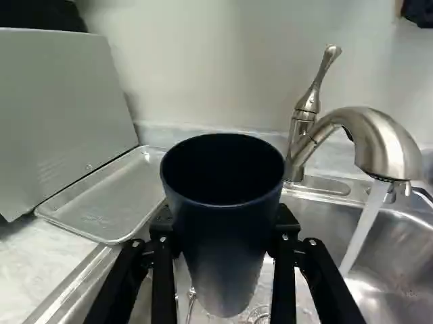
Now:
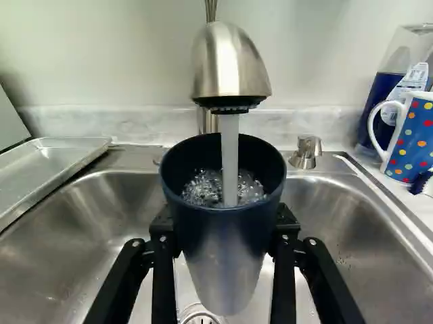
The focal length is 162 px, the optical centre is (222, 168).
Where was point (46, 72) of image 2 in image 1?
[158, 96]
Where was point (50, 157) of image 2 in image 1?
[151, 162]
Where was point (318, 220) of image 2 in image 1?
[393, 253]
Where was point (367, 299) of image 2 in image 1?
out of view
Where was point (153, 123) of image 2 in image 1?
hidden
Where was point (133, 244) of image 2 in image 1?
on the gripper
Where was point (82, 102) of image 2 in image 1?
[180, 121]
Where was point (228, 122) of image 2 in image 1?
[385, 185]
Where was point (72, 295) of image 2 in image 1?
hidden
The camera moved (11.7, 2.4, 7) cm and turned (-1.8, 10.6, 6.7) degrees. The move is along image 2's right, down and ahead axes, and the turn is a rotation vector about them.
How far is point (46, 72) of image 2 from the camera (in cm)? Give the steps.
Same point in image 1: (158, 96)
Lens distortion: too large to triangulate
Depth ≈ 37.7 cm
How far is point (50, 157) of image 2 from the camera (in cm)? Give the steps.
Same point in image 1: (151, 162)
Lens distortion: too large to triangulate
Depth ≈ 38.9 cm
